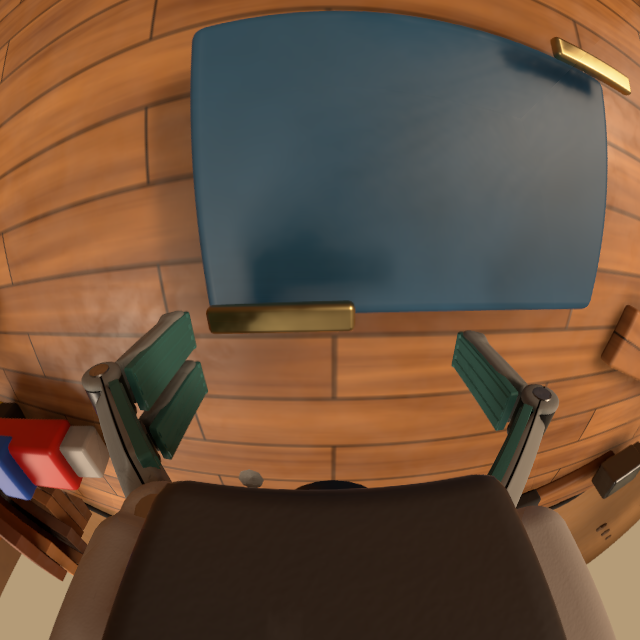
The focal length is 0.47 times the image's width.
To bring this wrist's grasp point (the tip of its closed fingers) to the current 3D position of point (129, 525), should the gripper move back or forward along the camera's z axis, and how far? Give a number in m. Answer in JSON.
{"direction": "back", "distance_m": 0.100}

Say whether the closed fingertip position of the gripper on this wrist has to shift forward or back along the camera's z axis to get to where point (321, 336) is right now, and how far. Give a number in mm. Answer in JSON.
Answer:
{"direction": "forward", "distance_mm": 87}

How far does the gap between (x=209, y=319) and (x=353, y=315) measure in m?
0.067

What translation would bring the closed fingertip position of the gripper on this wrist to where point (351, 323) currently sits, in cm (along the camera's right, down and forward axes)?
(1.1, -1.3, 0.1)

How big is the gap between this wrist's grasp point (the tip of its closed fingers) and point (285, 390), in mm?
121

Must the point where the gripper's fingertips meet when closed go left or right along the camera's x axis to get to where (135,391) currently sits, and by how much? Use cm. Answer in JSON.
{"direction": "left", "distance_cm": 6.4}

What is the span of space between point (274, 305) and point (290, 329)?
1.3 cm

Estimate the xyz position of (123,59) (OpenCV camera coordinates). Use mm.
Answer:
(-149, -197, 127)

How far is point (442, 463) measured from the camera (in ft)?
0.924

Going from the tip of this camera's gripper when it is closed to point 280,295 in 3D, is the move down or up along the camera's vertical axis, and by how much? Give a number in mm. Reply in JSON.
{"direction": "up", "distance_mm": 27}

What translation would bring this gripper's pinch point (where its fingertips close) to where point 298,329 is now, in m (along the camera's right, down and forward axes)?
(-0.013, -0.010, 0.002)

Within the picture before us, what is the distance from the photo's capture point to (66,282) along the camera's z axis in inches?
7.96

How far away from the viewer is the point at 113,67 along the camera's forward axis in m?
0.129

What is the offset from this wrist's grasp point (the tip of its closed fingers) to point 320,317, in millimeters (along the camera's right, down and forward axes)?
(-3, -16, 0)

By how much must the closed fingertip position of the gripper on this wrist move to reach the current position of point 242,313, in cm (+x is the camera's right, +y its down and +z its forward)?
(-3.8, -1.8, -0.1)

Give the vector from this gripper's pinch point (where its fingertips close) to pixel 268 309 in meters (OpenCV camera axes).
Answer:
(-0.026, -0.019, -0.001)

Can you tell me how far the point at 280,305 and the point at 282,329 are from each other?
1.1cm

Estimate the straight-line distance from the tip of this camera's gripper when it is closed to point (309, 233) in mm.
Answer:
57

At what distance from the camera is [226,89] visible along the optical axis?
10.9cm

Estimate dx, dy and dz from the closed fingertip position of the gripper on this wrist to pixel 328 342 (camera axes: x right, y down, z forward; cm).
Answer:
(0.3, 0.2, 8.9)
